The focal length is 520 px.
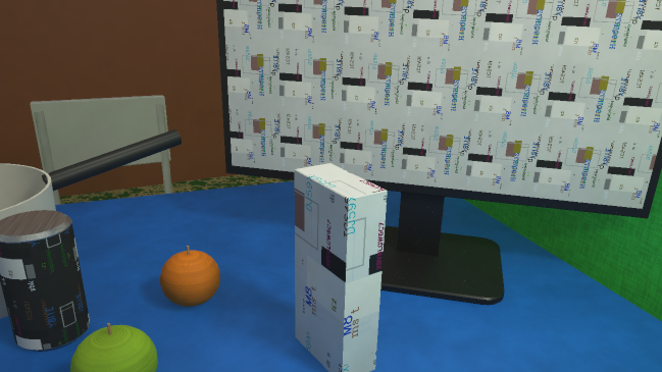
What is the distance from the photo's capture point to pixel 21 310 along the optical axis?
48.7 cm

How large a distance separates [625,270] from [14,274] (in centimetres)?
68.9

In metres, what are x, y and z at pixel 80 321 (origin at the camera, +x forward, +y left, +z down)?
(0.520, 0.245, 0.133)

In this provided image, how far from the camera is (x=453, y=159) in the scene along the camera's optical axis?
2.057 ft

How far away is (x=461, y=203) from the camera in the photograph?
0.892m

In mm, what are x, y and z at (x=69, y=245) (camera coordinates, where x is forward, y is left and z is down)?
(497, 243, 55)

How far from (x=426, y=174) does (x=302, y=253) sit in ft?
0.742

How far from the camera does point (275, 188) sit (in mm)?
943

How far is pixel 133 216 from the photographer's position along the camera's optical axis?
811mm

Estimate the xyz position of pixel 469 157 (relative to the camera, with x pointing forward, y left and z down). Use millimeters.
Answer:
(621, -166, -34)

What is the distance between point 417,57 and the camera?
1.966ft

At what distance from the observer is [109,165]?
0.675 metres

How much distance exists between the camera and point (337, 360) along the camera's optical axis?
46.5 centimetres

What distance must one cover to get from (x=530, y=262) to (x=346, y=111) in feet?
1.054

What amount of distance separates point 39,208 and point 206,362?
256 millimetres

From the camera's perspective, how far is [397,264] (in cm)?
66.1
